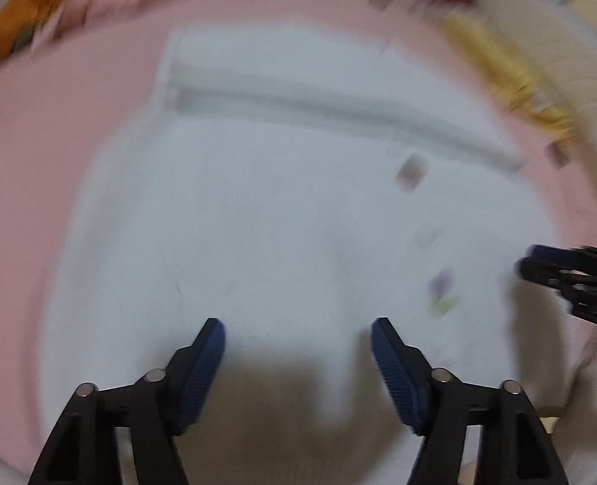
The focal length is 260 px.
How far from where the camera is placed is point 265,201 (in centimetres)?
15.3

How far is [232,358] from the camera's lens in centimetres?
11.4

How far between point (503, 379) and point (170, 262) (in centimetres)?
24.1

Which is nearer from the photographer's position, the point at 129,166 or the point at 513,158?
the point at 129,166

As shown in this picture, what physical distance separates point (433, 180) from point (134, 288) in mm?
225

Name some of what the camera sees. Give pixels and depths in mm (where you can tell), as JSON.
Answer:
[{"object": "pink bedsheet", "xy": [14, 186]}, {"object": "white cardigan", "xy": [279, 229], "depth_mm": 148}]

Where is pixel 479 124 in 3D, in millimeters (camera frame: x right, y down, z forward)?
(256, -171, 281)

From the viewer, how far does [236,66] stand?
21.1 cm

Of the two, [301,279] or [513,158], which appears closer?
[301,279]

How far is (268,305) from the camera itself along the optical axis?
128 mm

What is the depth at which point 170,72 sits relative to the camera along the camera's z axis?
191mm

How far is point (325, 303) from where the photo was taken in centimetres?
13.4

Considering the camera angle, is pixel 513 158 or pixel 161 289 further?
pixel 513 158

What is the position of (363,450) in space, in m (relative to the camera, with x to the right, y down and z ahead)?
(0.035, 0.109, 0.104)

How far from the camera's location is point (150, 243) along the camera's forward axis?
12.8cm

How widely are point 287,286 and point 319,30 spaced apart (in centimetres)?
38.5

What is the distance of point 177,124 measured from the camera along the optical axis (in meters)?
0.17

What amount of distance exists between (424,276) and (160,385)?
0.498 feet
